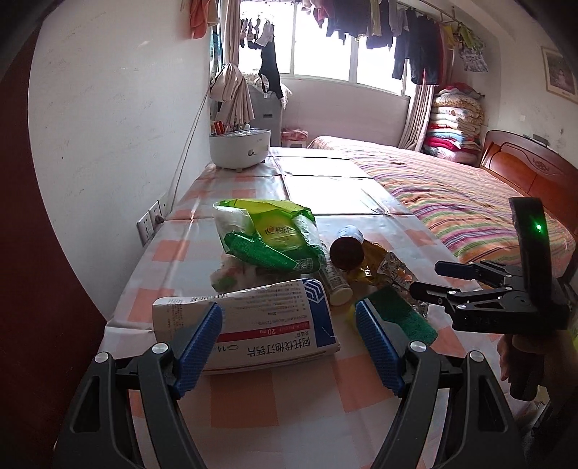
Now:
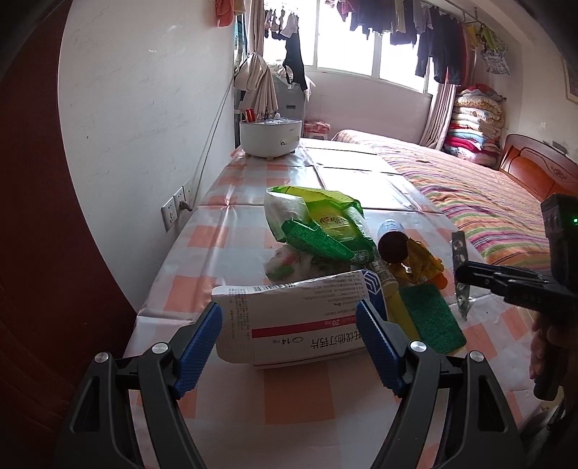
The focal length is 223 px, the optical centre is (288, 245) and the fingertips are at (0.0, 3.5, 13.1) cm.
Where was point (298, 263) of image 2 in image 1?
[241, 274]
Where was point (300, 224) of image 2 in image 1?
[239, 236]
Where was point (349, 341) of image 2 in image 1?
[289, 349]
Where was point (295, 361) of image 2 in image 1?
[240, 368]
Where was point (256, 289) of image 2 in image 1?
[192, 300]
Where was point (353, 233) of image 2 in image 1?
[298, 242]
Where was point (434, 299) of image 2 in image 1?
[397, 301]
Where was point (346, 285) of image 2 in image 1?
[282, 294]
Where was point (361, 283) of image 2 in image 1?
[300, 292]
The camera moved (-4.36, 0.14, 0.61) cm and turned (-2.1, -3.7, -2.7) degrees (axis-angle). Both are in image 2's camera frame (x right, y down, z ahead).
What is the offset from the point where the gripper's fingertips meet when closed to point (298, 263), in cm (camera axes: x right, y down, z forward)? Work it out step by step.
In image 1: (241, 274)
Lens distortion: small
Without the rotation = (241, 274) rotated by (2.1, 3.7, 2.7) degrees = (255, 264)
Parallax in x = 255 - 298 = -43 px
Pixels from centre = 255 - 288 = -33 px
Depth = (focal length * move right - pixels from centre * move ahead) / parallax = (223 * (-4.36) - (-33) * 0.61) / (-43) = (-972.28 - (-20.13)) / (-43) = -952.15 / (-43) = 22.1 cm
Right of the camera = (x - centre x) * depth / focal length = (298 - 288) * 22.1 / 223 = 1.0 cm
Down from the camera = (y - centre y) * depth / focal length = (263 - 245) * 22.1 / 223 = 1.8 cm
Offset = (right, down, depth) - fingertips = (1.0, 1.8, 22.1) - (0.0, 3.5, 13.1) = (1.0, -1.7, 9.0) cm
Between the fingers? no
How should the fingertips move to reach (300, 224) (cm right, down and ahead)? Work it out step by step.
In image 1: (239, 236)
Lens distortion: small
Without the rotation = (239, 236) rotated by (2.1, 3.7, 2.7) degrees = (254, 226)
Parallax in x = 254 - 300 = -46 px
Pixels from centre = 254 - 288 = -34 px
Depth = (focal length * move right - pixels from centre * move ahead) / parallax = (223 * (-4.36) - (-34) * 0.61) / (-46) = (-972.28 - (-20.74)) / (-46) = -951.54 / (-46) = 20.7 cm
Right of the camera = (x - centre x) * depth / focal length = (300 - 288) * 20.7 / 223 = 1.1 cm
Down from the camera = (y - centre y) * depth / focal length = (224 - 245) * 20.7 / 223 = -1.9 cm
Offset = (right, down, depth) - fingertips = (1.1, -1.9, 20.7) - (0.0, 3.5, 13.1) = (1.1, -5.4, 7.6) cm
Between the fingers? no
